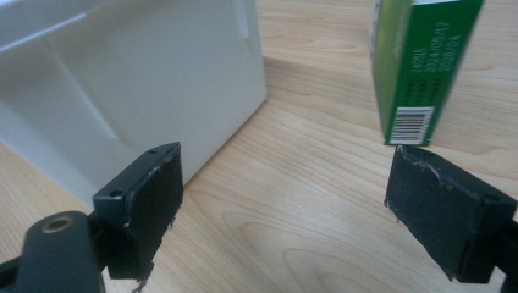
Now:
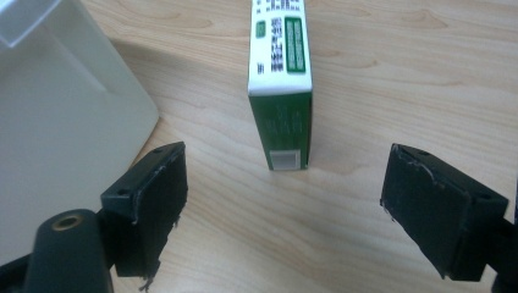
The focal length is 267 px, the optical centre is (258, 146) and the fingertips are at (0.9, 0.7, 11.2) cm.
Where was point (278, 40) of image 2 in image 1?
out of view
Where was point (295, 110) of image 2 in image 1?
[454, 33]
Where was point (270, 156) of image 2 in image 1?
[395, 117]
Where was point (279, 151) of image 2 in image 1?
[408, 108]
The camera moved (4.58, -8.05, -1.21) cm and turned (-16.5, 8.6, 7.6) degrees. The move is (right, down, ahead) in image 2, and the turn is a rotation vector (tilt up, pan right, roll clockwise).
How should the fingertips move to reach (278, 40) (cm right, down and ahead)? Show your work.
Same point in image 1: out of view, so can't triangulate
Depth: about 12.3 cm
Right of the camera = (x - centre x) * depth / focal length = (278 - 258) * 12.3 / 267 = 0.9 cm
Down from the camera = (y - centre y) * depth / focal length = (40 - 146) * 12.3 / 267 = -4.9 cm
From the fingertips = (right, down, depth) - fingertips = (0.9, -4.9, 12.3) - (0.9, 0.7, 11.2) = (0.0, -5.6, 1.1) cm
Would closing now pinch that exact spot? no
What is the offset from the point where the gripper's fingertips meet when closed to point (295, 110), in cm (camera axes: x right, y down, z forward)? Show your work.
Same point in image 1: (454, 33)
Lens distortion: small
With the camera's turn undone = (454, 33) rotated by (16.5, -8.6, -7.6) degrees = (406, -82)
Parallax in y = -82 - 110 = -192 px
Pixels from centre = -82 - 146 = -228 px
Depth = (focal length * move down - pixels from centre * move ahead) / parallax = (267 * (-8.05) - (-228) * (-1.21)) / (-192) = (-2149.35 - 275.88) / (-192) = -2425.23 / (-192) = 12.6 cm
Right of the camera = (x - centre x) * depth / focal length = (295 - 258) * 12.6 / 267 = 1.7 cm
Down from the camera = (y - centre y) * depth / focal length = (110 - 146) * 12.6 / 267 = -1.7 cm
From the fingertips = (right, down, depth) - fingertips = (1.7, -1.7, 12.6) - (0.9, 0.7, 11.2) = (0.8, -2.4, 1.4) cm
Would closing now pinch that exact spot? no
